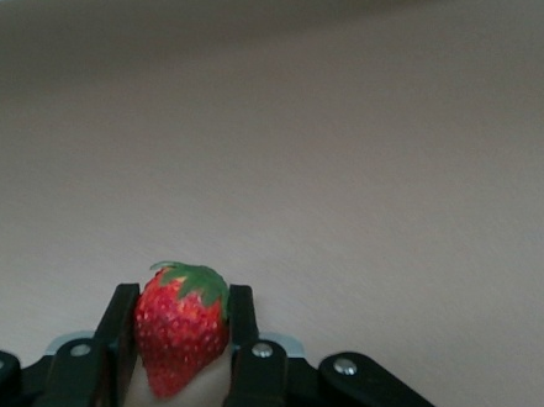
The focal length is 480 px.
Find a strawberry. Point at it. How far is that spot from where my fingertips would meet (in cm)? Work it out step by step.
Where the fingertips would meet: pixel (182, 314), depth: about 16.4 cm
Strawberry: pixel (180, 329), depth: about 14.0 cm
Ahead = object depth - fingertip depth = 14.0 - 16.4 = -2.4 cm
Right of the fingertips: about 0.1 cm
Down from the fingertips: about -0.5 cm
Distance = sqrt(ahead^2 + right^2 + down^2) = sqrt((-2.4)^2 + 0.1^2 + (-0.5)^2) = 2.5 cm
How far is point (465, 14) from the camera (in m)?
0.241
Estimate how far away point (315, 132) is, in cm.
20.6
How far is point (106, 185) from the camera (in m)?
0.191
